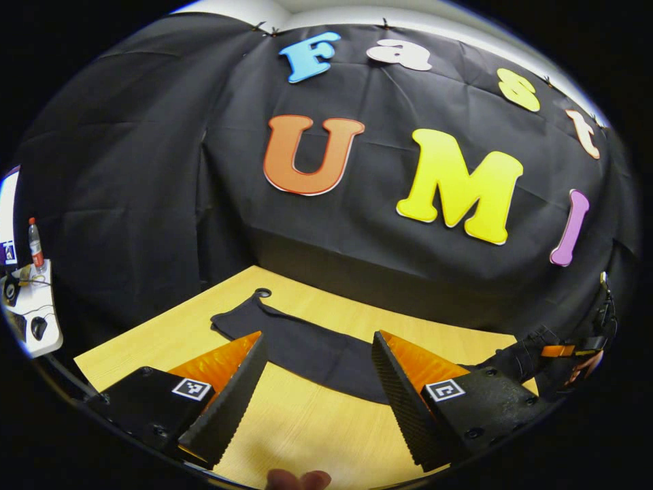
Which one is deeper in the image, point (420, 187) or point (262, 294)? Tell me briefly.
Point (262, 294) lies farther out.
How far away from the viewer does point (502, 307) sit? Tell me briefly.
Its depth is about 53 cm.
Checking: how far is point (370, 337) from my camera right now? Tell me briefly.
Point (370, 337) sits about 53 cm away.
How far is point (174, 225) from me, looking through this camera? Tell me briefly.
67 cm from the camera.
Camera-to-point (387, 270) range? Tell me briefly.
Approximately 62 cm.
